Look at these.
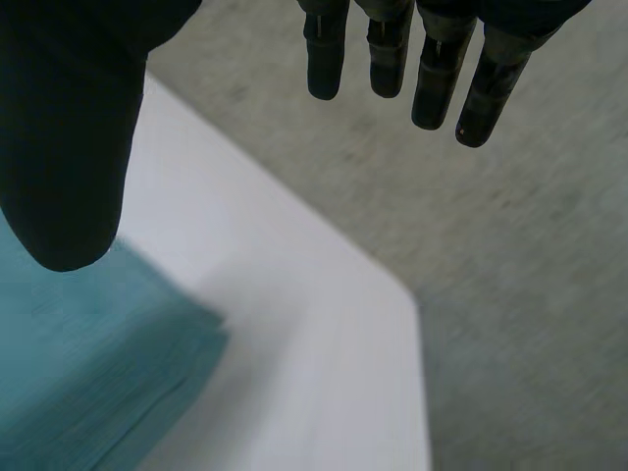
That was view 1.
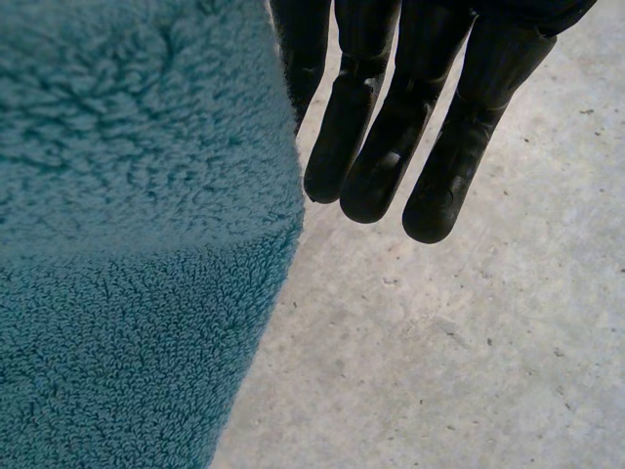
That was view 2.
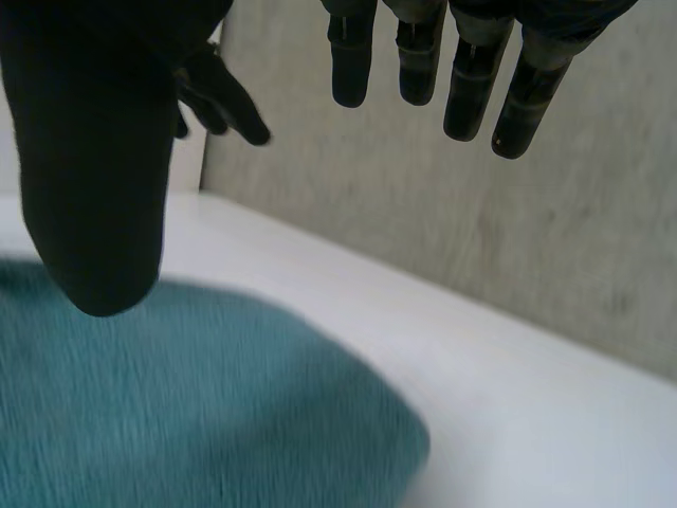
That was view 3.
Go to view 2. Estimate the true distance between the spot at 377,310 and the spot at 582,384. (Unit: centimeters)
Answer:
34
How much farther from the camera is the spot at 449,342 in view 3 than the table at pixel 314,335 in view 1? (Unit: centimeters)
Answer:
9
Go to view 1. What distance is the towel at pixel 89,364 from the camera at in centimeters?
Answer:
24
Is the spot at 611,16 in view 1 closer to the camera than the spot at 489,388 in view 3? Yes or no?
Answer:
No
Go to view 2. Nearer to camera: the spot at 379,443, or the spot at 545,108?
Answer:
spot at 379,443
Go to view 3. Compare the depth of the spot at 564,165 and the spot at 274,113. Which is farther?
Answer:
spot at 274,113
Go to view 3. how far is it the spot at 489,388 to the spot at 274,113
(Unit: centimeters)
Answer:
60
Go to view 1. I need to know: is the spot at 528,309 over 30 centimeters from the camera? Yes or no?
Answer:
Yes
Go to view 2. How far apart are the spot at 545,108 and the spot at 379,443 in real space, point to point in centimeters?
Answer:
69
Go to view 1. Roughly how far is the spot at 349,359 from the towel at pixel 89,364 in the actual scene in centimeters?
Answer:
24
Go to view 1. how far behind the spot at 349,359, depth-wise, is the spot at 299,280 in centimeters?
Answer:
6
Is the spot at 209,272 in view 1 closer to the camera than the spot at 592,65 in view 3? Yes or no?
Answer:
Yes
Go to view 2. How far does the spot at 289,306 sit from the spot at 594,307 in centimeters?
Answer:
51
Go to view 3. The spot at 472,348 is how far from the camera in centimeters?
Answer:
47
